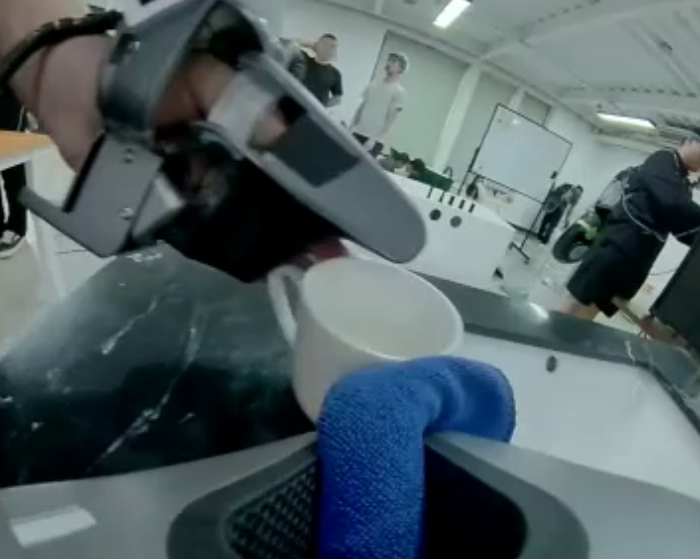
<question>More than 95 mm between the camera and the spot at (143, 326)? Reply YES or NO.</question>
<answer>YES</answer>
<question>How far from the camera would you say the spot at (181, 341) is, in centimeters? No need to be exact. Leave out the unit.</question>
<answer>19</answer>
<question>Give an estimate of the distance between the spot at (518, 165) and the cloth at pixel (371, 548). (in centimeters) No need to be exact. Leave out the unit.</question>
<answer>406</answer>
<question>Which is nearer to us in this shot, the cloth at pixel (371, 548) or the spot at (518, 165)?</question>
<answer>cloth at pixel (371, 548)</answer>
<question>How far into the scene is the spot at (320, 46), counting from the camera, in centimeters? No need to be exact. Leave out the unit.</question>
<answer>246</answer>
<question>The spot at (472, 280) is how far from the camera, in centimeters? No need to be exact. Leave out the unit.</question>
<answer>268</answer>
